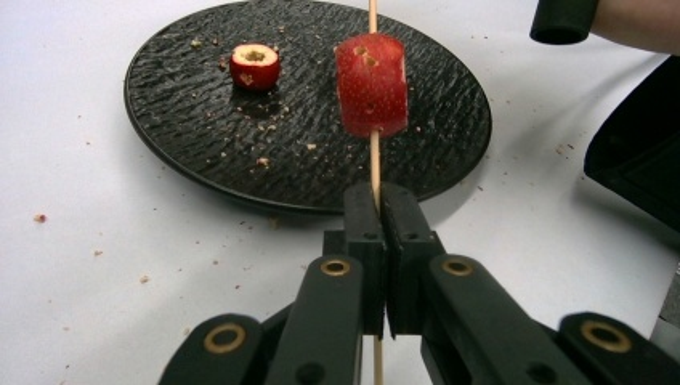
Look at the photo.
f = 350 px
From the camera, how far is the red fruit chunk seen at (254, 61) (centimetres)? 19.8 cm
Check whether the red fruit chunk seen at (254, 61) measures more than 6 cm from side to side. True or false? false
